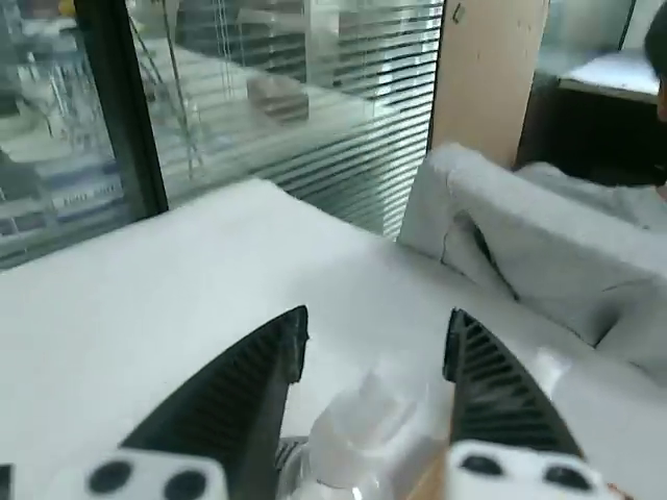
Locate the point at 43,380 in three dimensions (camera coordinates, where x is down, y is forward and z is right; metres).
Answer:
(0.116, 0.419, -0.266)

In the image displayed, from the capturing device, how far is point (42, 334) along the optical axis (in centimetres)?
46.3

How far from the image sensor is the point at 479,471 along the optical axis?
0.239 feet

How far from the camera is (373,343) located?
1.522 ft

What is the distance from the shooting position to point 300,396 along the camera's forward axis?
0.411 metres

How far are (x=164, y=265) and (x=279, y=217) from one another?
0.547ft

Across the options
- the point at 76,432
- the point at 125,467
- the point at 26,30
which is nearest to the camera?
the point at 125,467

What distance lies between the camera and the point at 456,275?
55.2cm

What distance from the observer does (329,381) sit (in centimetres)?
42.5

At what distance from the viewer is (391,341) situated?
1.532 ft

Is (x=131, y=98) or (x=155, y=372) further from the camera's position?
(x=131, y=98)

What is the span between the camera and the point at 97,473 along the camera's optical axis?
7.2 centimetres

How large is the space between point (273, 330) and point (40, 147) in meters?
0.597

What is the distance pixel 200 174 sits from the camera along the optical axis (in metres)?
0.748

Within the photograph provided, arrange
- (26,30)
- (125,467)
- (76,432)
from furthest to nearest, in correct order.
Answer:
1. (26,30)
2. (76,432)
3. (125,467)

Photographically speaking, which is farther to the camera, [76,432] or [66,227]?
[66,227]

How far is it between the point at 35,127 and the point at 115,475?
628 millimetres

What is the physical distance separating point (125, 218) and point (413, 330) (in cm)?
45.9

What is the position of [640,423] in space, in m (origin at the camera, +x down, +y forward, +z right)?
(0.147, 0.398, 0.253)

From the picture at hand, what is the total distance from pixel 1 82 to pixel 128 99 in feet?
0.485

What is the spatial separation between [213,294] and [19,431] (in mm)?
207

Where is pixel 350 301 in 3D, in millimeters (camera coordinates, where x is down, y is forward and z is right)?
(56, 513, 9)

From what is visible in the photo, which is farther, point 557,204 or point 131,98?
point 131,98
